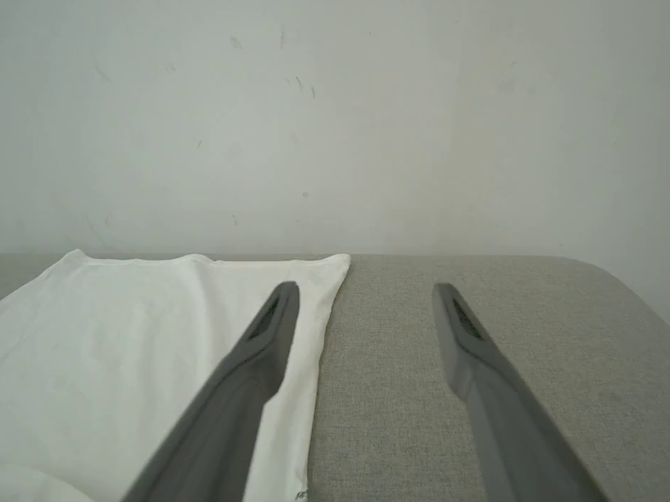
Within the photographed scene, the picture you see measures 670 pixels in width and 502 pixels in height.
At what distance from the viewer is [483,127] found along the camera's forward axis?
47.7 centimetres

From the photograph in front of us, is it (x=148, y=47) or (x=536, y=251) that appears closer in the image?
(x=148, y=47)

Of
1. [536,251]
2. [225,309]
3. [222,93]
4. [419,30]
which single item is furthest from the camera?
[536,251]

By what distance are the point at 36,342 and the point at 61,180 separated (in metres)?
0.364

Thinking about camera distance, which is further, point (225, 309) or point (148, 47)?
point (148, 47)

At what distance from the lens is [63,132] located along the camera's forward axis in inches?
21.43

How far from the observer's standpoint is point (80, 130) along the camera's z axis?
539mm

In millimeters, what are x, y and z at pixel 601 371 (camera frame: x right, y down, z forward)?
(229, 104, 278)

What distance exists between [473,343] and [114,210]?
0.664 metres

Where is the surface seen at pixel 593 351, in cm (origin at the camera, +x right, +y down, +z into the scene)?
(23.7, 9.3, 29.8)

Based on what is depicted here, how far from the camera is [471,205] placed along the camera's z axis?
0.540 meters

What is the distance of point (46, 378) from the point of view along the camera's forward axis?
294mm

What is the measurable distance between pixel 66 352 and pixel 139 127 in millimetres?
345

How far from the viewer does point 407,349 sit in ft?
0.995

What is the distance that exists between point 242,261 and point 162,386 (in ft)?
0.671

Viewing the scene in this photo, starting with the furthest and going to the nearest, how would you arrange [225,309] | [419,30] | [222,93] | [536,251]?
1. [536,251]
2. [222,93]
3. [419,30]
4. [225,309]

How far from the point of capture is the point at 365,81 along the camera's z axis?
46.3cm

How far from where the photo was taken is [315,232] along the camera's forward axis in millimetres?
593

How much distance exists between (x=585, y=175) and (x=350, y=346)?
45.6 cm

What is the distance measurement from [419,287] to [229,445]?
1.134 ft

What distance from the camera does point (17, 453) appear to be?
0.798 feet

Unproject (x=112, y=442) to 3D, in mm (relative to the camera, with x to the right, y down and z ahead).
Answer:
(-150, 130, 245)
